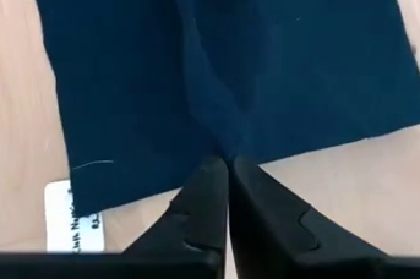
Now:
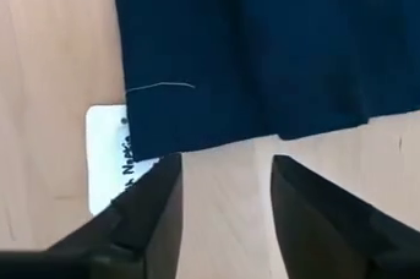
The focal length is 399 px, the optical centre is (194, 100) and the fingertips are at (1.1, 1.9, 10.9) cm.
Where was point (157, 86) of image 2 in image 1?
[91, 164]
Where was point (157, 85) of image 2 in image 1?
[90, 163]
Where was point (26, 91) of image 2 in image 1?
out of view
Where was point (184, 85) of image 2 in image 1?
[109, 161]
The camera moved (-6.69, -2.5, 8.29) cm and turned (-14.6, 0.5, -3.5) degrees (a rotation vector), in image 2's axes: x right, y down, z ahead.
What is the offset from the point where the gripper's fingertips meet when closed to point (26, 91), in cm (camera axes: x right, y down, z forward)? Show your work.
Same point in image 1: out of view, so can't triangulate
Depth by eye ≈ 17.3 cm
Right of the camera = (x − centre x) × depth / focal length = (26 − 194) × 17.3 / 399 = -7.3 cm
Down from the camera = (y − centre y) × depth / focal length = (91 − 100) × 17.3 / 399 = -0.4 cm
Offset = (right, down, depth) − fingertips = (-7.3, -0.4, 17.3) − (1.1, 1.9, 10.9) = (-8.4, -2.3, 6.4) cm
Between the fingers? no
